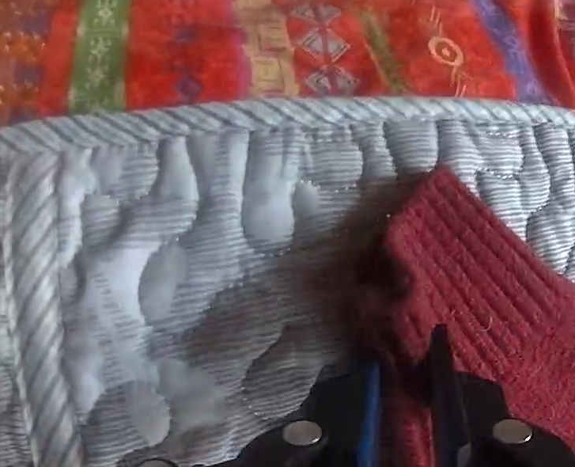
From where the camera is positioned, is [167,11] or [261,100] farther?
[167,11]

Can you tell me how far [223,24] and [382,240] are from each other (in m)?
0.100

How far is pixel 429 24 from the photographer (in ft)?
0.589

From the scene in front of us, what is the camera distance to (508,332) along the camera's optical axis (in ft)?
0.407

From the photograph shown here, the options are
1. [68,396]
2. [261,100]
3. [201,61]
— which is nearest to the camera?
[68,396]

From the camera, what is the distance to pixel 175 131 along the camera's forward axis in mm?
131

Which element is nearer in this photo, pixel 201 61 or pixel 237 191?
pixel 237 191

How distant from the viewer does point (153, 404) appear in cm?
11.9

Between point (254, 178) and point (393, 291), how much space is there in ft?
0.160

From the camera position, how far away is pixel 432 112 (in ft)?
0.478

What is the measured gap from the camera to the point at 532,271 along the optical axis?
128mm

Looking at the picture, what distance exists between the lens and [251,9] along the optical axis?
171mm

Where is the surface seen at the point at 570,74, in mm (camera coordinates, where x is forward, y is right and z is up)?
(183, 125, 73)

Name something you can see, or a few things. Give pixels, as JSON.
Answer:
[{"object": "red patterned blanket", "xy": [326, 48]}]

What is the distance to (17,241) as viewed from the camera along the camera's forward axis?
0.116 metres

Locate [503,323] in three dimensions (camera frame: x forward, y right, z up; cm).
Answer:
(12.4, 6.0, -2.6)

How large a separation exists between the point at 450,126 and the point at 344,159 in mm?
38

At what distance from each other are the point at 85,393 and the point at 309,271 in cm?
7.0
